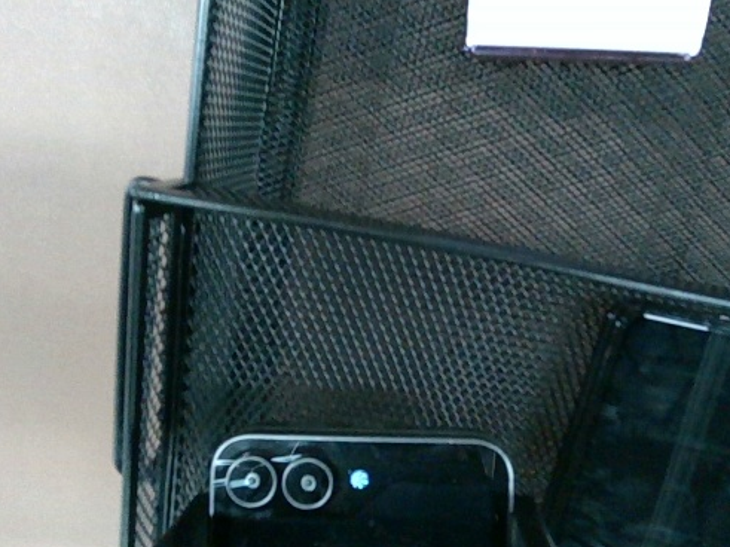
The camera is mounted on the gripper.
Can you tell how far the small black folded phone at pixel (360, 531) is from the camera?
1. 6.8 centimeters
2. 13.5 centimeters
2. 13.5 centimeters
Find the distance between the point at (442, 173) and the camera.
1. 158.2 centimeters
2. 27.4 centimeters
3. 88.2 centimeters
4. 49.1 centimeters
2. 27.4 centimeters
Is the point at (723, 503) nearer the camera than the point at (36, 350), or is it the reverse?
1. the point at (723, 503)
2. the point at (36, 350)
1. the point at (723, 503)
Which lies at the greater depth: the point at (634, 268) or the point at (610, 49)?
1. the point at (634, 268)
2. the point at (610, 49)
1. the point at (634, 268)
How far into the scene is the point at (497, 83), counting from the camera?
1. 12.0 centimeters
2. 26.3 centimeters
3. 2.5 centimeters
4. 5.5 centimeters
2. 26.3 centimeters
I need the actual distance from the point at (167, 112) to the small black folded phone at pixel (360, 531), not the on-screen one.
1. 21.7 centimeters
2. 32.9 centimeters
1. 21.7 centimeters
